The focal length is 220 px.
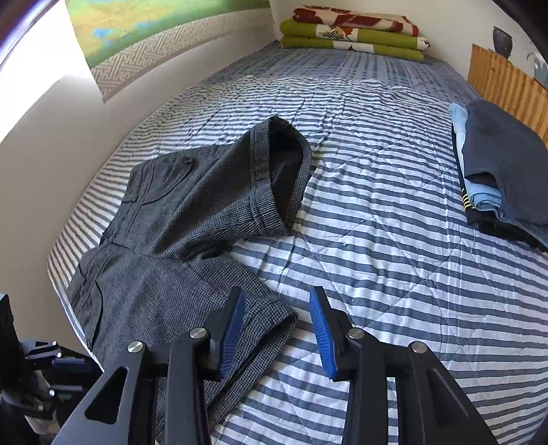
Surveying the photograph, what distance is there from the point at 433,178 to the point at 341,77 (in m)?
0.553

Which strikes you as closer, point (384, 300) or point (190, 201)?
point (384, 300)

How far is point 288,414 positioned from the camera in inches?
6.37

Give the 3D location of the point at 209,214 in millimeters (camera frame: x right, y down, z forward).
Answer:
(-94, -13, 304)

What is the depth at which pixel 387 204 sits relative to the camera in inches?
11.26

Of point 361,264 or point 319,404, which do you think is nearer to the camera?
point 319,404

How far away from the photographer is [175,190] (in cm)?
37.1

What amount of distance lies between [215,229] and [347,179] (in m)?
0.214

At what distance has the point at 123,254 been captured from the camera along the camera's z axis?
0.310 meters

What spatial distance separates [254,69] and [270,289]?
1.036 meters

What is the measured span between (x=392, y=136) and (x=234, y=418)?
1.780 feet

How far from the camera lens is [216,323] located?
0.274 ft

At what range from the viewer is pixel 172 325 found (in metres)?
0.218

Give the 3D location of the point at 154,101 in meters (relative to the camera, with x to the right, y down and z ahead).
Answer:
(-0.525, -0.542, 0.735)

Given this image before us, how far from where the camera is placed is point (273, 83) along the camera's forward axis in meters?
0.656

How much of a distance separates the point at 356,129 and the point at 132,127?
0.834m

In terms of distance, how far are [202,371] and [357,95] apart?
0.668 metres

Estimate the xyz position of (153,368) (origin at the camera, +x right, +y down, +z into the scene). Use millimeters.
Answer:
(-46, 54, 58)

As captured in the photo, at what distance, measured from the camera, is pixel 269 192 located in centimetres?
28.1

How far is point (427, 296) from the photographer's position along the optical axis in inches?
7.98

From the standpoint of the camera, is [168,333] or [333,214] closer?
[168,333]

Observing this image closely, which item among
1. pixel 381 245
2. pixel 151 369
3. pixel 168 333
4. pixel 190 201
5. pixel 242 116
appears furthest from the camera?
pixel 242 116

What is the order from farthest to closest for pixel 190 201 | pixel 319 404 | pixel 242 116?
1. pixel 242 116
2. pixel 190 201
3. pixel 319 404
